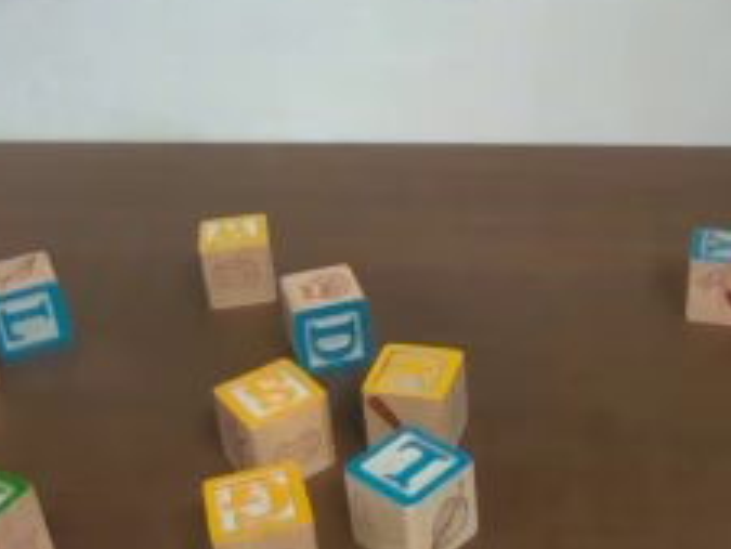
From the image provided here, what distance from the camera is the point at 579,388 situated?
0.411 m

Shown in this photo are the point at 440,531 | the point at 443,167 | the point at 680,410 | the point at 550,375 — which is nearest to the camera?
the point at 440,531

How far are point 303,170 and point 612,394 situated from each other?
10.59 inches

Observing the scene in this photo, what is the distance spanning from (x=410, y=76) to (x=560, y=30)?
9.1cm

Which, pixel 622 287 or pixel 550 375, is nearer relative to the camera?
pixel 550 375

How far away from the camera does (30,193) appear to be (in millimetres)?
617

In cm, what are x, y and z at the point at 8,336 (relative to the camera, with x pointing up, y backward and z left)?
(-2.6, -46.2, 15.0)

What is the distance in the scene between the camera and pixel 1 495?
0.341 metres

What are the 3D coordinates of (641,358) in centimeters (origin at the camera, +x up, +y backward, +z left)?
(-3.5, -42.5, -11.4)

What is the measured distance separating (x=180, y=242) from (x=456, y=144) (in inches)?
7.08

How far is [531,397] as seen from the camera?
0.408 m

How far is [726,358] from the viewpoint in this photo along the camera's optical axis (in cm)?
41.9

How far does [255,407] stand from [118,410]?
85 mm

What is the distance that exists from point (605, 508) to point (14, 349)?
261mm

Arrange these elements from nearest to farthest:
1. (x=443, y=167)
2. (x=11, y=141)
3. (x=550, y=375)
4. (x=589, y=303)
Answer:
1. (x=550, y=375)
2. (x=589, y=303)
3. (x=443, y=167)
4. (x=11, y=141)

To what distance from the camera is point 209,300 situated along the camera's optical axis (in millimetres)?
491

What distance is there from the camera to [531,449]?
380mm

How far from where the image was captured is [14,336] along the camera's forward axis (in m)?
0.464

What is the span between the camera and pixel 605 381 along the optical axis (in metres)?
0.414

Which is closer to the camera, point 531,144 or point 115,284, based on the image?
point 115,284

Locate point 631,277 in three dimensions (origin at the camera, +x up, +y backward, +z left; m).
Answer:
(-0.001, -0.480, -0.124)

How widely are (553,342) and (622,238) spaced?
0.098 m

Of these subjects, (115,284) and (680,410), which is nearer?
(680,410)
